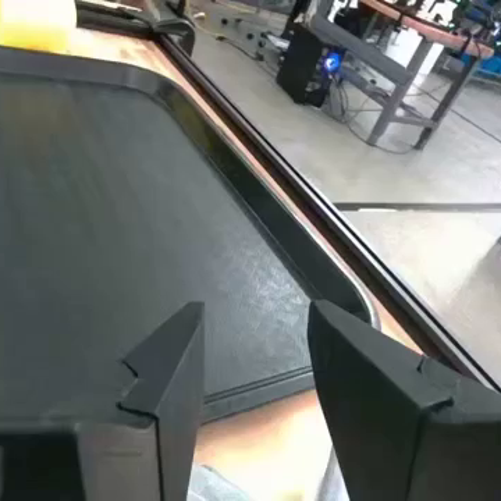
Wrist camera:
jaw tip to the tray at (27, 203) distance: 0.27 m
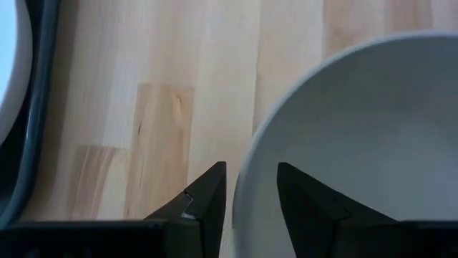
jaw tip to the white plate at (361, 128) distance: 0.09 m
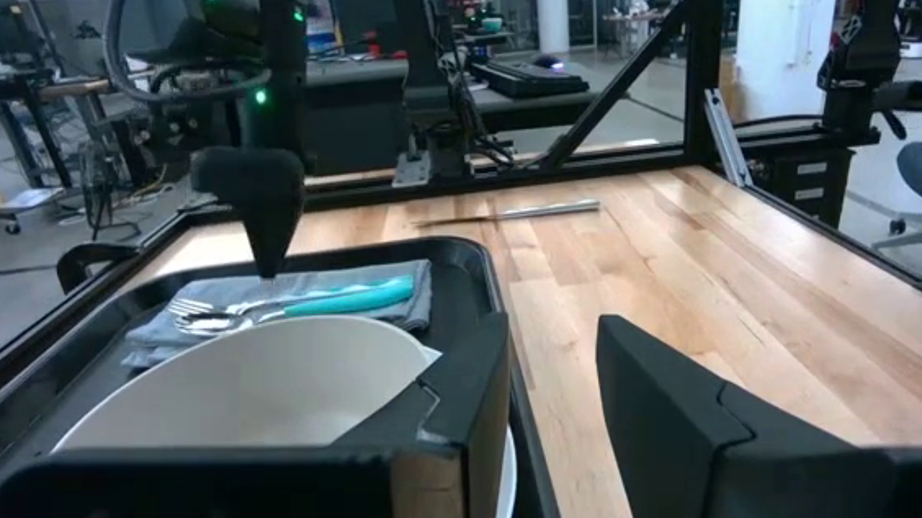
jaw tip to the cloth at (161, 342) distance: 0.43 m
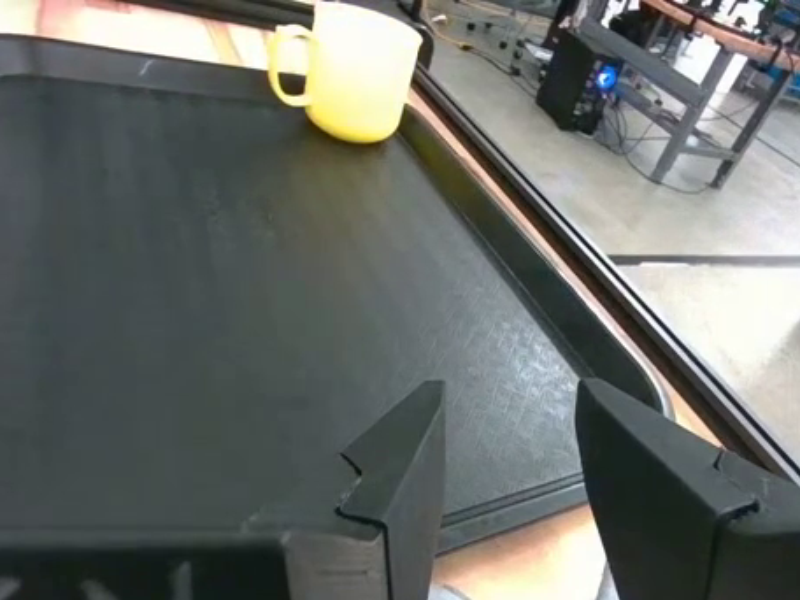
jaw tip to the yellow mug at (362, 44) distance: 0.41 m
